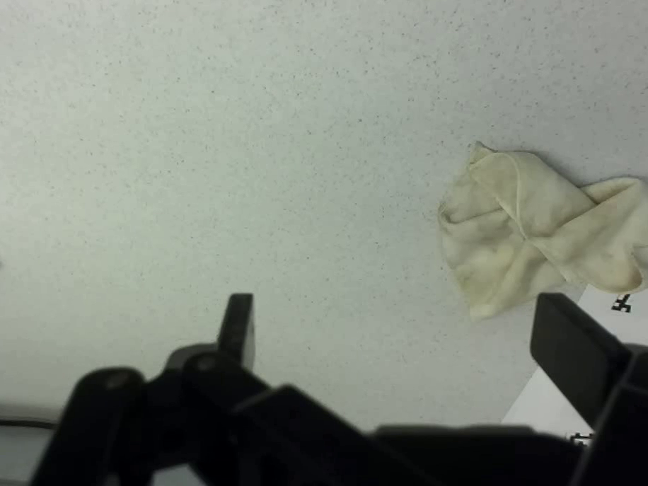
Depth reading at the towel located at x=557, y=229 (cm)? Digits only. 46.1
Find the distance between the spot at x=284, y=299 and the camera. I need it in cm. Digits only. 60.9
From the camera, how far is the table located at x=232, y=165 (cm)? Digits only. 52.6
